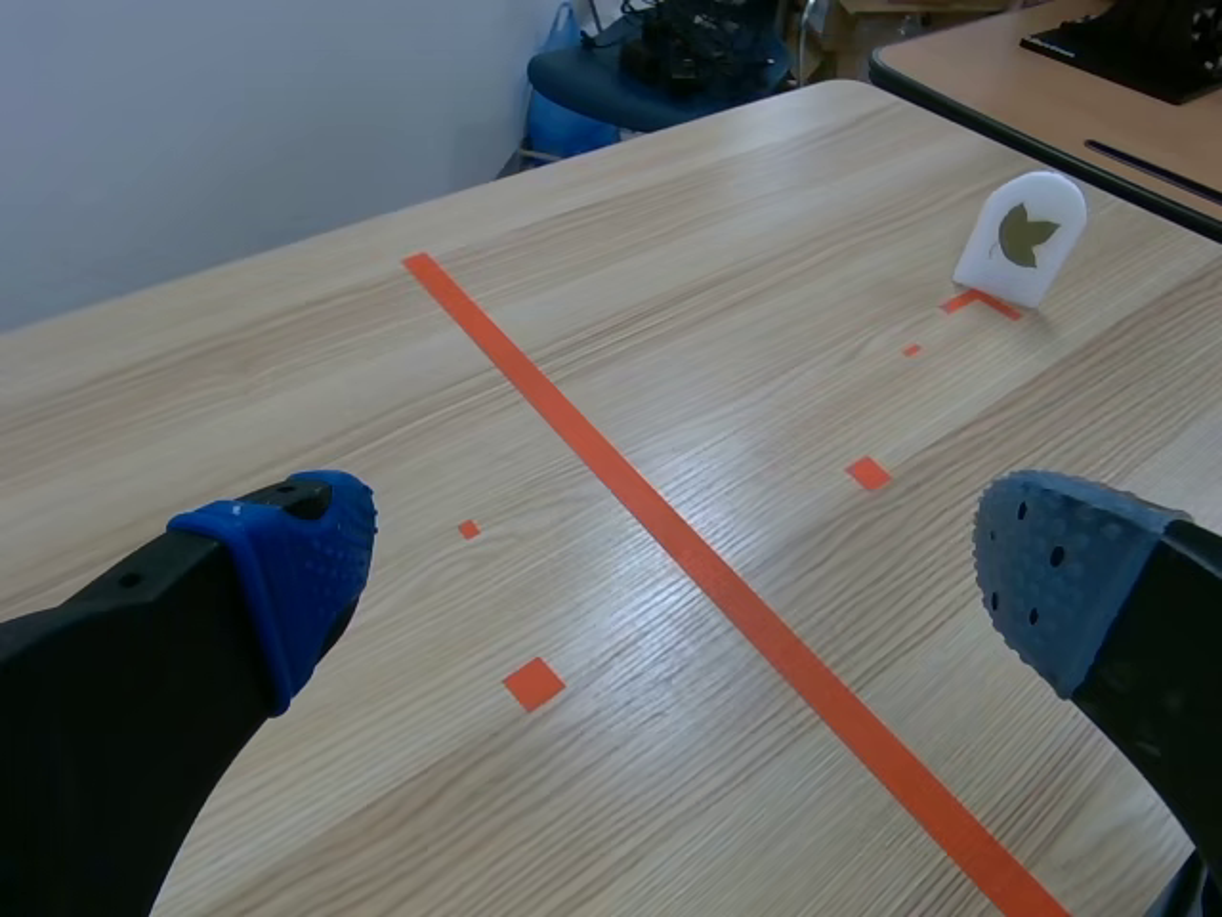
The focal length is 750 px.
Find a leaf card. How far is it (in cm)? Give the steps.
Position in the image: (1024, 237)
Edges: (995, 294), (1055, 174)
Span in the image = sqrt((1055 - 995)^2 + (294 - 174)^2) = 134 px
Physical span: about 8.4 cm
Distance from the camera = focal length * physical span / span in the image = 750 * 8.4 / 134 = 47.0 cm
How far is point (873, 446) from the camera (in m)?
0.428
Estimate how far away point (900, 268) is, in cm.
54.9
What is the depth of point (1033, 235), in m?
0.494
